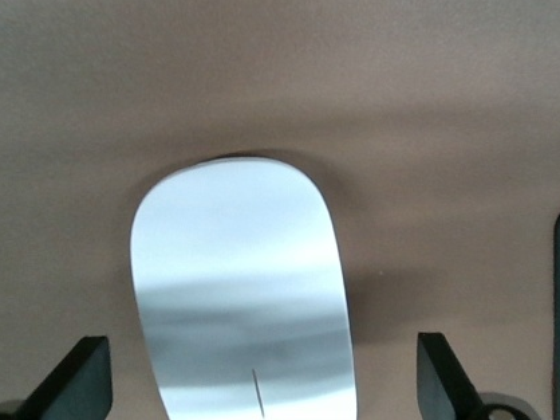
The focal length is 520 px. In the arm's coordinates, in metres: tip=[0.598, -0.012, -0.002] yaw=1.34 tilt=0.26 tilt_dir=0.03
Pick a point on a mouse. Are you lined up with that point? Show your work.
Mouse: at (244, 290)
Going straight down, the gripper lands at: (266, 344)
Error right in the picture ~ -0.006 m
Error up in the picture ~ 0.025 m
Picture right, in the arm's axes = (cos(yaw), sin(yaw)) = (cos(1.34), sin(1.34)) = (0.229, 0.973)
Picture up, in the arm's axes = (-sin(yaw), cos(yaw)) = (-0.973, 0.229)
Move = error right * picture right + error up * picture up = -0.006 * (0.229, 0.973) + 0.025 * (-0.973, 0.229) = (-0.026, 0.000) m
Target = tip + move = (0.598, -0.012) + (-0.026, 0.000) = (0.572, -0.012) m
Distance to move = sqrt((-0.026)**2 + 0.000**2) = 0.026 m
Lined up (within 0.02 m)? 0.026 >= 0.02, so no
